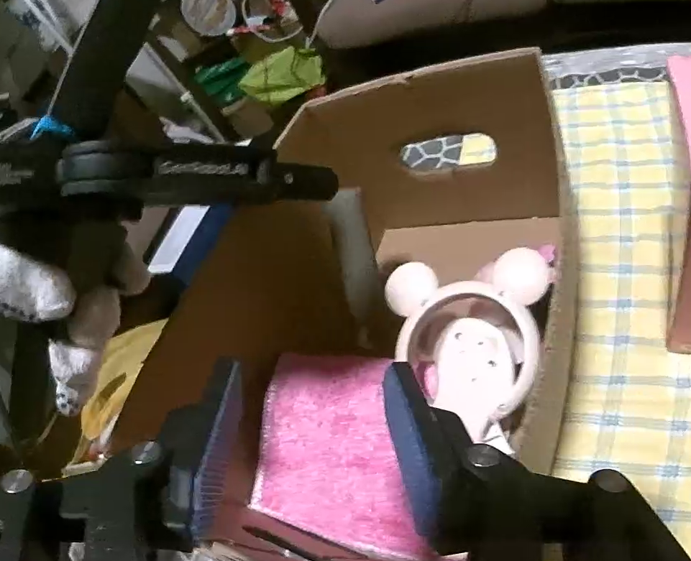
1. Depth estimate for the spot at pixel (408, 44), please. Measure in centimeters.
99.0 cm
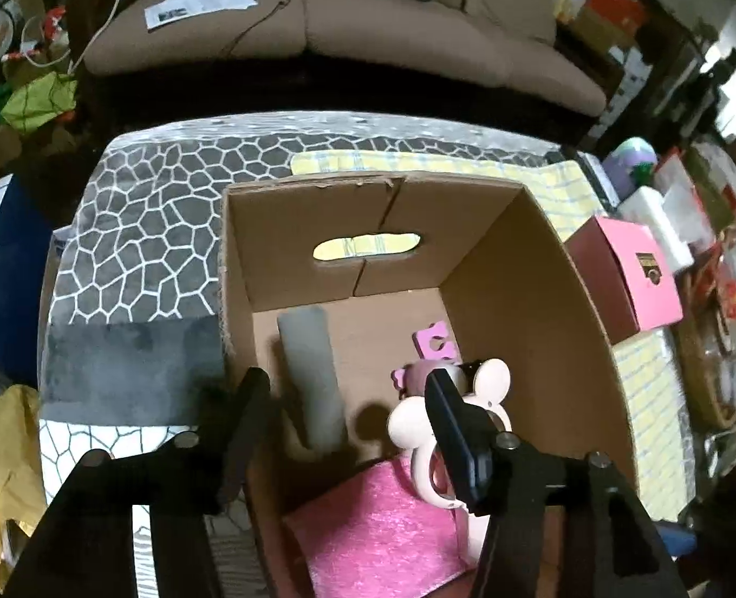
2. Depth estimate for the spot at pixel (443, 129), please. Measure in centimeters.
45.6 cm
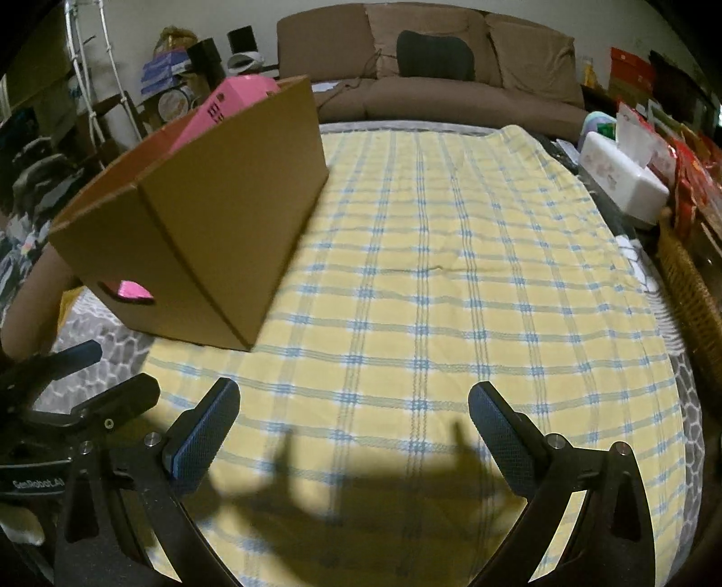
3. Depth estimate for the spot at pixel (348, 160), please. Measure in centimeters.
39.9 cm
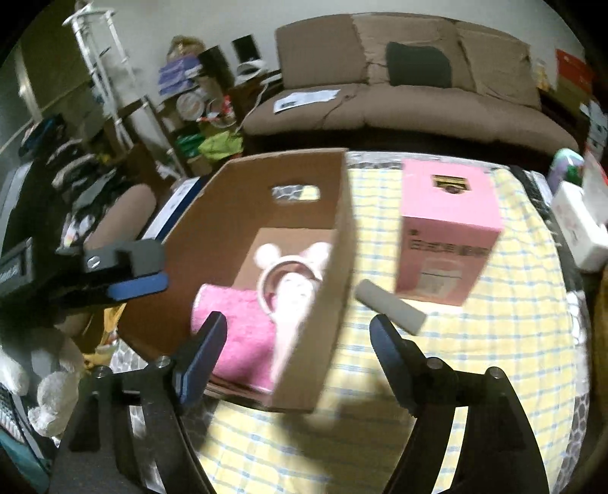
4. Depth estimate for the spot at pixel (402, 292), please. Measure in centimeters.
27.3 cm
